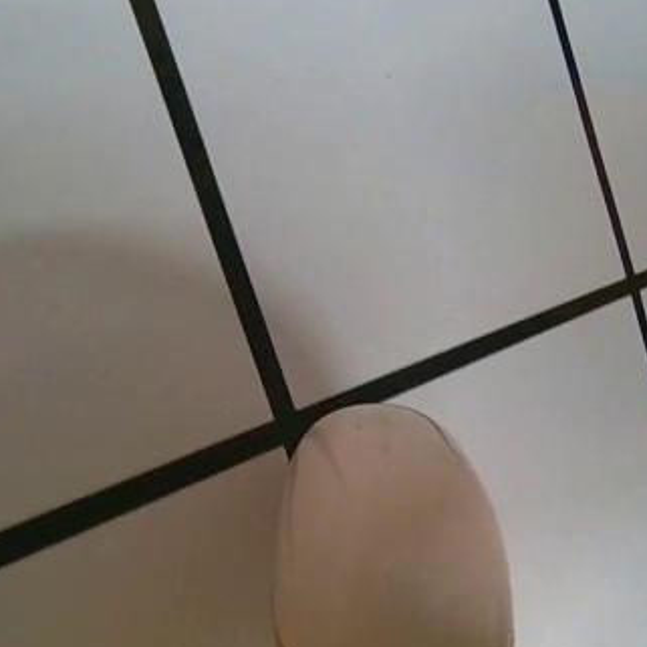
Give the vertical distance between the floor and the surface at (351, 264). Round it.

0 cm

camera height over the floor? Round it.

10 cm

